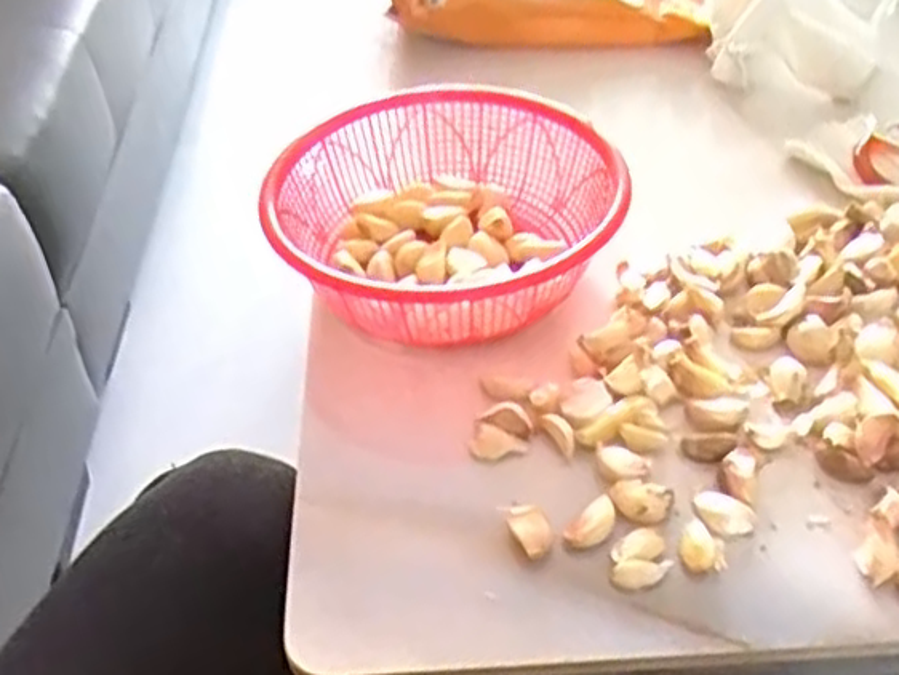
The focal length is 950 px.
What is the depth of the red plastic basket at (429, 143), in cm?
47.9
